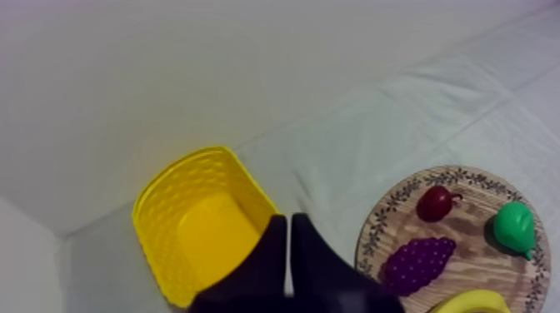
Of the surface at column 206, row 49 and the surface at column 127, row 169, the surface at column 127, row 169 is lower.
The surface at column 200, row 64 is 0.204 meters above the table.
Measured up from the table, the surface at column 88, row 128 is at 0.202 meters.
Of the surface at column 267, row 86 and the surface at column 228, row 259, the surface at column 228, row 259 is lower.
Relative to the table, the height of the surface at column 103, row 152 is 0.142 meters.
